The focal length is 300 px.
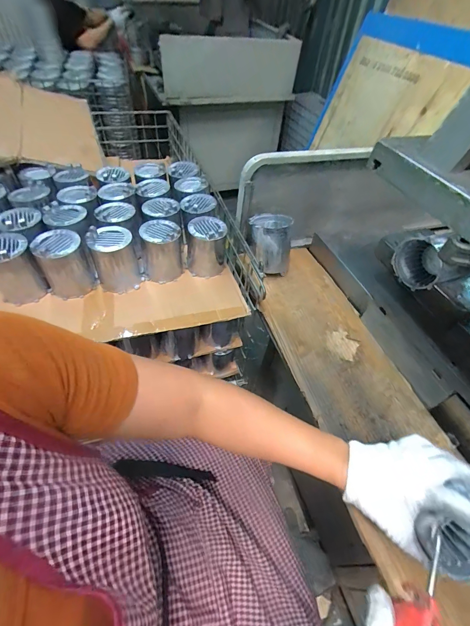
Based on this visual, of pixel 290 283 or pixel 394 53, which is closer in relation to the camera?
pixel 290 283

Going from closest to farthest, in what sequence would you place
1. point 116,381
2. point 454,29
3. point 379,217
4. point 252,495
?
point 116,381 → point 252,495 → point 379,217 → point 454,29

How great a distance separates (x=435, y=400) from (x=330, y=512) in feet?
2.106

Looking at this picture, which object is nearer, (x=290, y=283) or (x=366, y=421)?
(x=366, y=421)

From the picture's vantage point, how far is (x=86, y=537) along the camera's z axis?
22.3 cm

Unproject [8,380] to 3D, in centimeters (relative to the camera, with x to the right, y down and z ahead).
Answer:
(-14.8, 4.4, 19.5)

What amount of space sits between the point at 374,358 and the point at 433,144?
0.368 meters

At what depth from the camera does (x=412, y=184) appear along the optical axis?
0.414m

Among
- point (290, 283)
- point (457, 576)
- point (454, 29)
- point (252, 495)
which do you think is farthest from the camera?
point (454, 29)

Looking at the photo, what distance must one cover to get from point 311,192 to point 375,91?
1067 mm

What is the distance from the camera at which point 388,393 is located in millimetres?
537

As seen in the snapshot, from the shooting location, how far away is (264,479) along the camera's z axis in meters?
0.589

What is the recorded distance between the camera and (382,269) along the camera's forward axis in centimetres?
62.9

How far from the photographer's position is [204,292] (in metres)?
0.698

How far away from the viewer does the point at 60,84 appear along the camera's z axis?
1.400 m

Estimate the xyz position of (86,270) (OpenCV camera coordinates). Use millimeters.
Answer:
(-318, -91, 639)

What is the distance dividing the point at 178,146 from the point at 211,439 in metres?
1.113

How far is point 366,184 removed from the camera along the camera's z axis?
74.8 cm

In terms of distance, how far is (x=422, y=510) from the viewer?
0.317 meters

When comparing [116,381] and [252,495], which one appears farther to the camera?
[252,495]

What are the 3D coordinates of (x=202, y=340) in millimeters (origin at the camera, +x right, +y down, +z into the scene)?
(-79, 67, 734)

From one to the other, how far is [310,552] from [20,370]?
104.4 centimetres

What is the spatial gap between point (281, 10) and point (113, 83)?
1.460m
